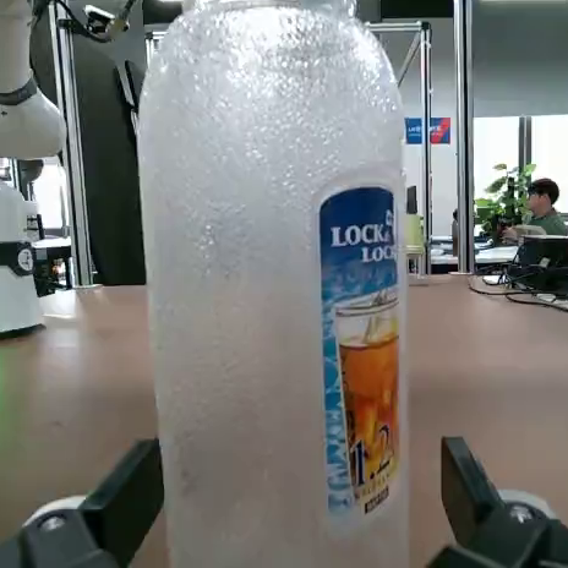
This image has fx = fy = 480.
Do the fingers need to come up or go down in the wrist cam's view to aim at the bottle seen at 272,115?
up

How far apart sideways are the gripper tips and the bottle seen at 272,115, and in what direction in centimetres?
left by 0.7 cm

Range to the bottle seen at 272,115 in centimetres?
around 12.6 cm

